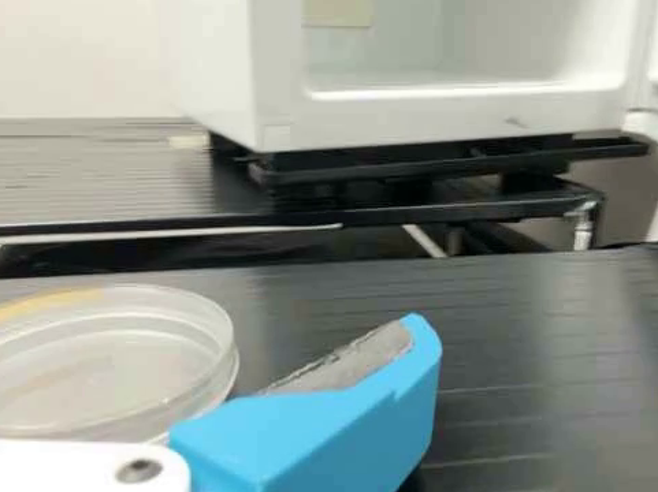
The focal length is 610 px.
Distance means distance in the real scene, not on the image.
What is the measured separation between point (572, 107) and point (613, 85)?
4.8cm

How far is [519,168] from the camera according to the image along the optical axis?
464mm

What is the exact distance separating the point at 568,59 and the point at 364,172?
0.237 metres

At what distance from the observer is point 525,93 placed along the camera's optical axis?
442 millimetres

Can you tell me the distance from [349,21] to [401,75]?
8.2 centimetres

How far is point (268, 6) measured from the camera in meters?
0.373

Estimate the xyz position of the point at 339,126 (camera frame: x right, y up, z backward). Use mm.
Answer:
(7, 79, -407)

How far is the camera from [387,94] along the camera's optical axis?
1.347 ft

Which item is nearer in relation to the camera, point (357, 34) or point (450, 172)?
point (450, 172)

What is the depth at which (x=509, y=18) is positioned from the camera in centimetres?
60.3

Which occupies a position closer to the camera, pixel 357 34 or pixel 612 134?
pixel 612 134

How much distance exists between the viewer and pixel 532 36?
57.5 cm

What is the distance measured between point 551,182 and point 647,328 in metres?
0.249

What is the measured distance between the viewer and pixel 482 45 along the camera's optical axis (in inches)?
25.54

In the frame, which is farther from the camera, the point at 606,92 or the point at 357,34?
the point at 357,34

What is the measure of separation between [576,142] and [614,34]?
90mm

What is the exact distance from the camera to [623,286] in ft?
0.926

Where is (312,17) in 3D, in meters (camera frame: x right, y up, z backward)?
(-0.017, 0.239, -0.649)

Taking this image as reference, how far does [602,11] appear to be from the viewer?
0.494m

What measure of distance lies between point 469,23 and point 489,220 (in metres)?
0.316

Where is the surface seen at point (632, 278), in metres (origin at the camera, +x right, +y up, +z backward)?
(0.144, -0.015, -0.292)
